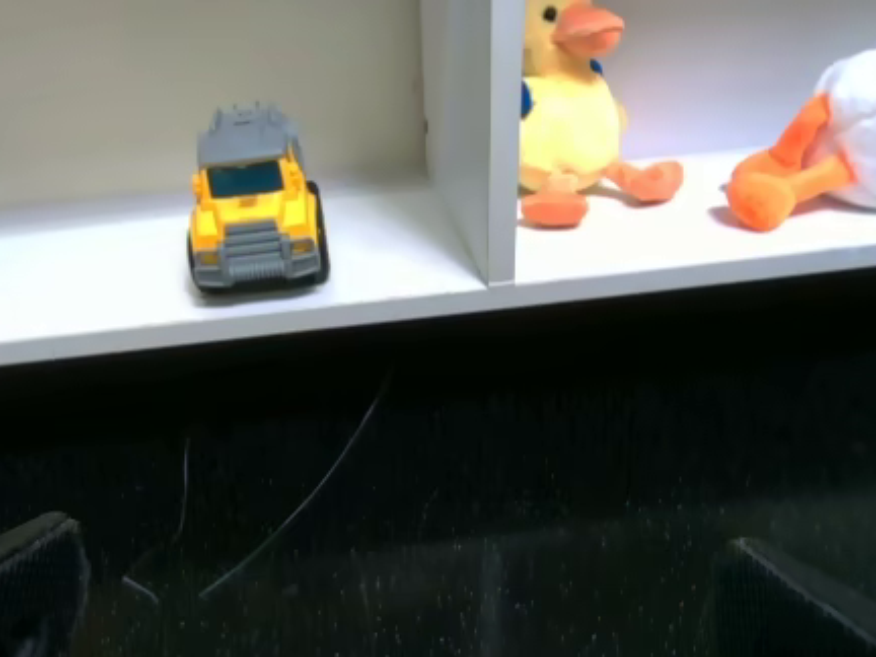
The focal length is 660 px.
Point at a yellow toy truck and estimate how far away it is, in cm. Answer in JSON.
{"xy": [254, 242], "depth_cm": 28.2}
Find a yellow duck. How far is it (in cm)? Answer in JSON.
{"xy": [574, 118], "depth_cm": 34.0}
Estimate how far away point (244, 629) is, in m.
0.265
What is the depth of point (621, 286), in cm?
29.9
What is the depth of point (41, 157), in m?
0.438
